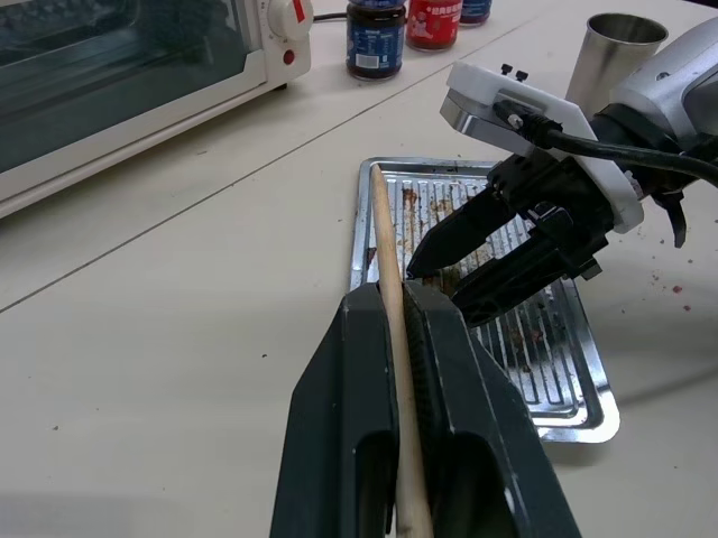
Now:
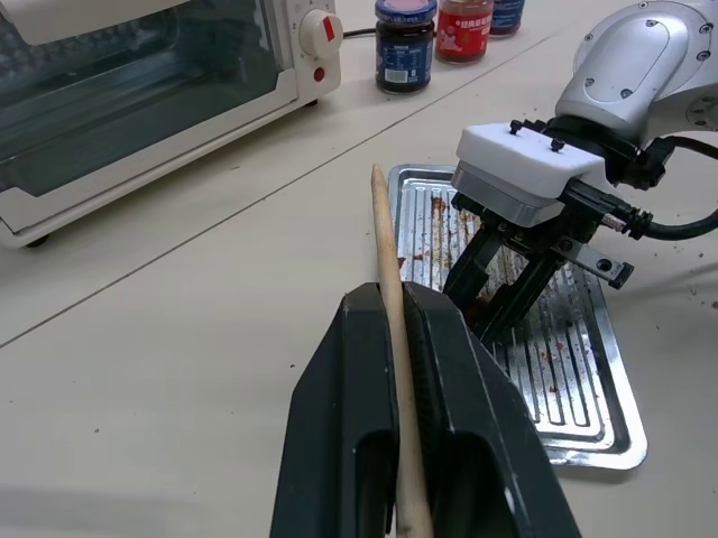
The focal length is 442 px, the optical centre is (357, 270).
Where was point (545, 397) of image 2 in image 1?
[519, 377]
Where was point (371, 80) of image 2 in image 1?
[342, 65]
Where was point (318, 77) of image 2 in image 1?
[287, 60]
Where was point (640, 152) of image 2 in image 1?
moved
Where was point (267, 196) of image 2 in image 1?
[236, 182]
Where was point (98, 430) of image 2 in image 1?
[58, 428]
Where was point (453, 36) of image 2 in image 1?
[424, 22]
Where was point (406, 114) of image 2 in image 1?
[378, 101]
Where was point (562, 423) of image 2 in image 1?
[536, 401]
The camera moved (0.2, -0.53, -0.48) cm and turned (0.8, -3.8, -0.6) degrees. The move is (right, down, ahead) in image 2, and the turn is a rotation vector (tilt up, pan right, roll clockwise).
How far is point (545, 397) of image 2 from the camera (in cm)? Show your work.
In image 1: (519, 377)
Lens distortion: small
Without the rotation = (519, 377) rotated by (-0.8, 3.8, 0.6) degrees = (553, 388)
Disparity in y = 388 - 397 = -9 px, too small to triangulate
Depth by eye ≈ 22.3 cm
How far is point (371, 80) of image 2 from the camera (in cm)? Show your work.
In image 1: (342, 65)
Lens distortion: small
Without the rotation = (342, 65) rotated by (-0.8, 3.8, 0.6) degrees = (373, 72)
Disparity in y = 72 - 80 = -8 px, too small to triangulate
Depth by eye ≈ 46.9 cm
